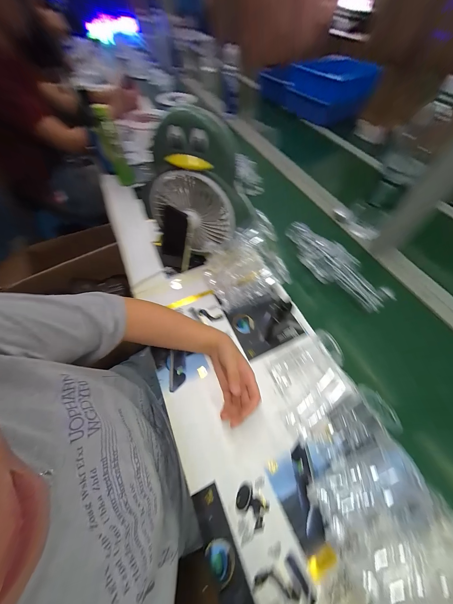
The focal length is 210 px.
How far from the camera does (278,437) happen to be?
358mm

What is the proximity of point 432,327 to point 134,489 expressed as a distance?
69.2cm

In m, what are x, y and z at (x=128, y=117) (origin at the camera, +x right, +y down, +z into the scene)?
(-0.430, -0.807, 0.914)

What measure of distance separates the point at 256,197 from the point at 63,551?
2.749ft

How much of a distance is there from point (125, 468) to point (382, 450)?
1.182 feet

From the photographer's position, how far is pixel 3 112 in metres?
0.796

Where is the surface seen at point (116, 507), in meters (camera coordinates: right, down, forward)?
(-0.120, 0.224, 0.227)

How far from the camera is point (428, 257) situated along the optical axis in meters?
1.230

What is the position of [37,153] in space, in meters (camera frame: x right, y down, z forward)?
(-0.827, -0.651, 0.912)

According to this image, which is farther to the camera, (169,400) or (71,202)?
(71,202)

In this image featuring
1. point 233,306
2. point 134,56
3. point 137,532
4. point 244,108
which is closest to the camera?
point 137,532

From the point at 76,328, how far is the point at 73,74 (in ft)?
5.707

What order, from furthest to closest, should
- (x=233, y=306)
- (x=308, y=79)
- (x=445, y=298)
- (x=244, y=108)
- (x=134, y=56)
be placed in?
1. (x=134, y=56)
2. (x=244, y=108)
3. (x=308, y=79)
4. (x=445, y=298)
5. (x=233, y=306)

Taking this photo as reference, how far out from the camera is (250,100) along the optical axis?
3.405ft

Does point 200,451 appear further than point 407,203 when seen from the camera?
No

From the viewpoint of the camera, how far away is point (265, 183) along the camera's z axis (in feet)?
2.399

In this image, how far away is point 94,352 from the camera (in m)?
0.352

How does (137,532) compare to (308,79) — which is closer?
(137,532)

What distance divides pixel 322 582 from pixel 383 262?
2.127 feet

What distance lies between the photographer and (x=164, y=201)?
18.06 inches

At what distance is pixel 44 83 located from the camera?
3.094ft

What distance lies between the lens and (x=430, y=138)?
0.430m

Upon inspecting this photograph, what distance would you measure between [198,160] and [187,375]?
0.402 metres
